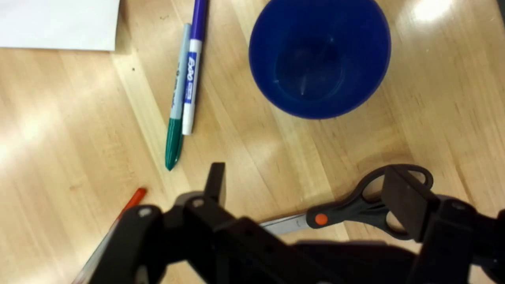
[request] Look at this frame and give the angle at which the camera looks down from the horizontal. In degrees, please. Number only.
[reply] 79
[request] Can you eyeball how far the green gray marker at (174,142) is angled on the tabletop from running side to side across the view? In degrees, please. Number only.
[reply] 83
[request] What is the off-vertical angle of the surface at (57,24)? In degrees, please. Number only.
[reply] 83
